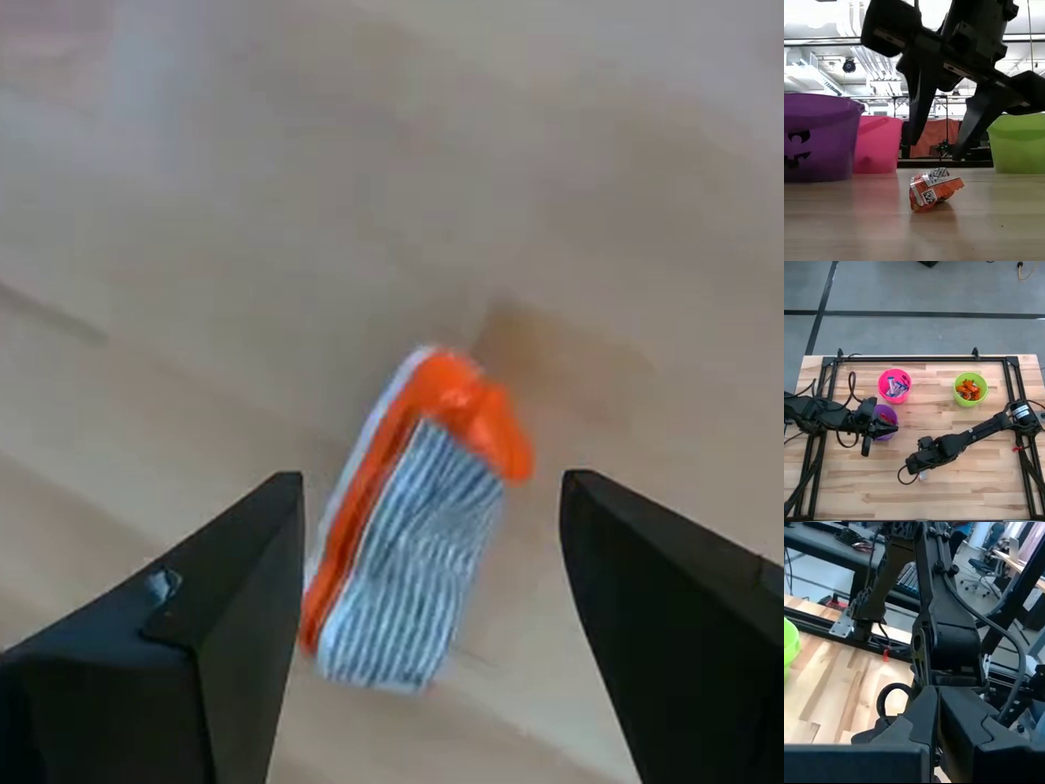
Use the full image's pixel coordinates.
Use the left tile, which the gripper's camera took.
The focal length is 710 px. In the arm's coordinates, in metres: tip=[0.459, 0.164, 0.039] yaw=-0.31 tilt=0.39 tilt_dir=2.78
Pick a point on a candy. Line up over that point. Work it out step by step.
Candy: pixel (409, 521)
Going straight down, the gripper lands at: (492, 445)
Offset right in the image ≈ -0.013 m
Offset up in the image ≈ -0.017 m
Image right, in the arm's axes = (cos(yaw), sin(yaw)) = (cos(-0.31), sin(-0.31)) = (0.952, -0.305)
Image up, in the arm's axes = (-sin(yaw), cos(yaw)) = (0.305, 0.952)
Move = offset right · image right + offset up · image up = -0.013 · (0.952, -0.305) + (-0.017) · (0.305, 0.952) = (-0.018, -0.012) m
Goal = tip + move = (0.459, 0.164) + (-0.018, -0.012) = (0.441, 0.152) m
Distance to move = √((-0.018)² + (-0.012)²) = 0.022 m
Already lined up (within 0.02 m)? 0.022 ≥ 0.02, so no
